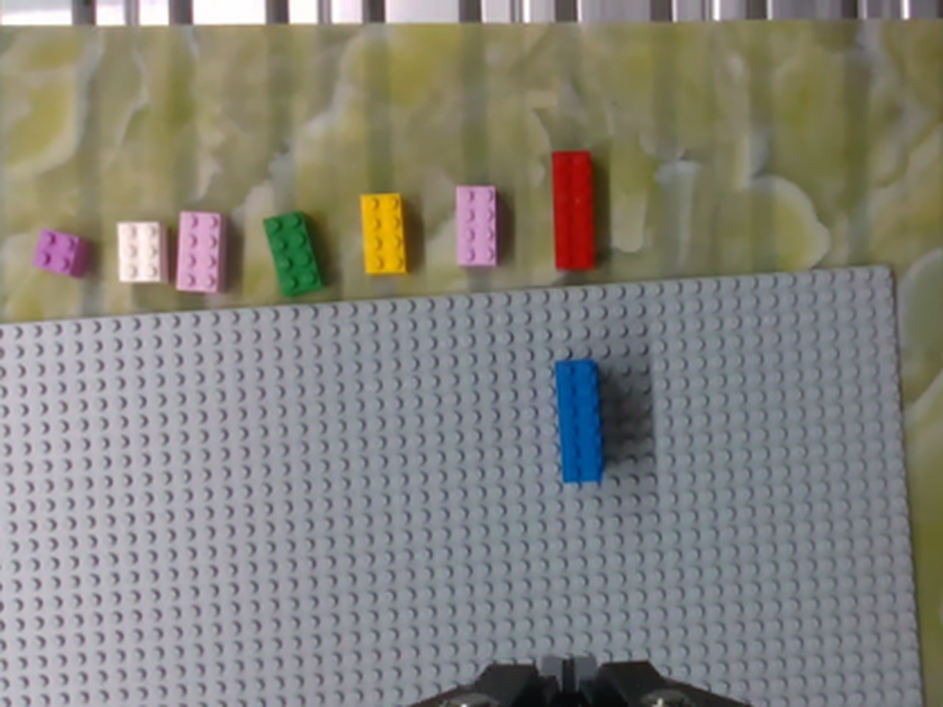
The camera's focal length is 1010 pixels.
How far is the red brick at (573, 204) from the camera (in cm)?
40.6
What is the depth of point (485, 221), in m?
0.41
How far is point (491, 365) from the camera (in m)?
0.42
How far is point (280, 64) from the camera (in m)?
0.42
